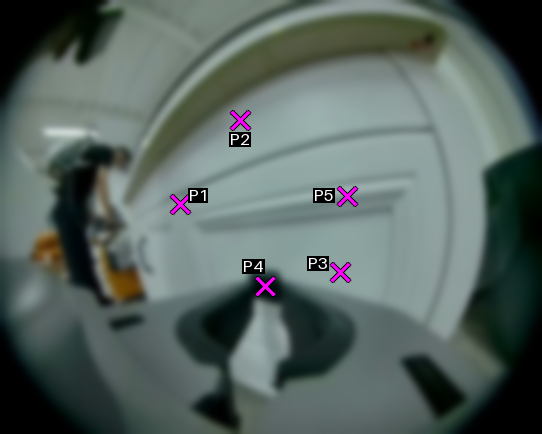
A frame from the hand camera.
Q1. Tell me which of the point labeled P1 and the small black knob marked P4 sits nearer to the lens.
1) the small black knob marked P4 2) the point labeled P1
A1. 1

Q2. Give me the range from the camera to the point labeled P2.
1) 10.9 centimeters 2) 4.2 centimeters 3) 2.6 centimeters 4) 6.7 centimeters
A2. 1

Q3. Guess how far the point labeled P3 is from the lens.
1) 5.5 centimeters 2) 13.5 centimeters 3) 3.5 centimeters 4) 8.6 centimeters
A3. 4

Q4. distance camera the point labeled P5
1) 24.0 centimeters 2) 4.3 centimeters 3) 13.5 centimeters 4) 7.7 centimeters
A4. 4

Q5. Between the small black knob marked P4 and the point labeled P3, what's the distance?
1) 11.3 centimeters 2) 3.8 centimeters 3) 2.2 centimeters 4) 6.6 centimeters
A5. 4

